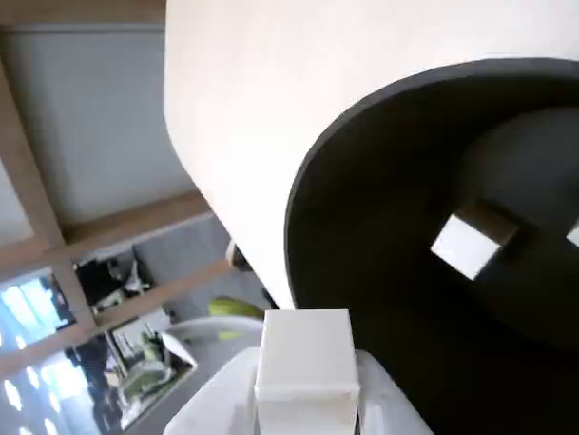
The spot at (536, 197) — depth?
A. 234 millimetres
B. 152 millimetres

B. 152 millimetres

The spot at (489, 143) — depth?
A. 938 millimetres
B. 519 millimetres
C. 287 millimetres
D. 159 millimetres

D. 159 millimetres

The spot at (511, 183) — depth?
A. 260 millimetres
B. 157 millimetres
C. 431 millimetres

B. 157 millimetres

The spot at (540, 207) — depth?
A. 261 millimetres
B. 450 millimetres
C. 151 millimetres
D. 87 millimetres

C. 151 millimetres

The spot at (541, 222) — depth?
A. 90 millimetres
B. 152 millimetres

B. 152 millimetres

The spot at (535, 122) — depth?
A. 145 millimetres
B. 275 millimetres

A. 145 millimetres

